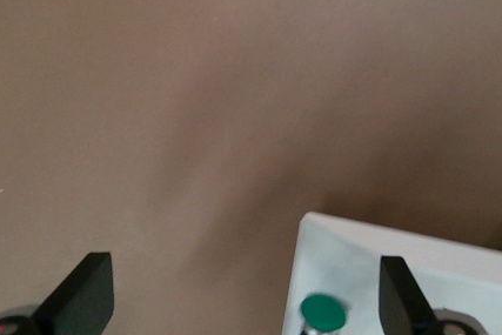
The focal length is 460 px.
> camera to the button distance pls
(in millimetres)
374 mm
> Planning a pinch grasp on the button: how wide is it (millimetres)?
39 mm
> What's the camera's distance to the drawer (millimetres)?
305 mm
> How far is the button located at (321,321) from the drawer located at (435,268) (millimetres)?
121 mm
